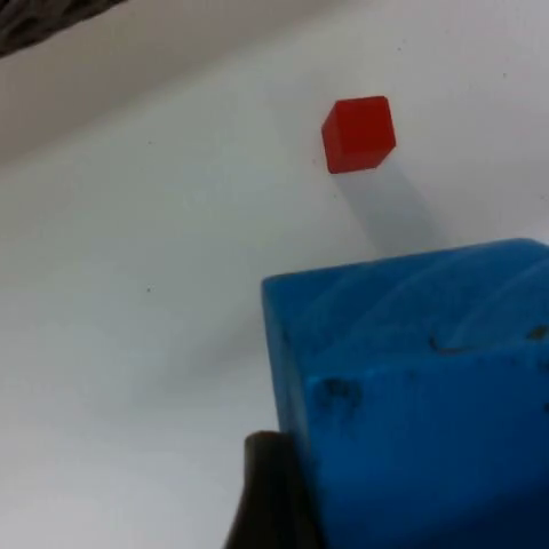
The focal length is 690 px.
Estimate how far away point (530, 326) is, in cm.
9.0
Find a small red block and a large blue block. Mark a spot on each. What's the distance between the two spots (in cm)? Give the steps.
Small red block: pixel (359, 137), depth ~ 35.7 cm
Large blue block: pixel (410, 360), depth ~ 8.6 cm
Gap in the image plane ~ 10.8 cm
Depth gap = 35.7 - 8.6 = 27.1 cm
Total distance = sqrt(gap in the image plane**2 + depth gap**2) = sqrt(10.8**2 + 27.1**2) = 29.2 cm
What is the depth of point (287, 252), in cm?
37.2
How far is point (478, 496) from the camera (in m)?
0.088
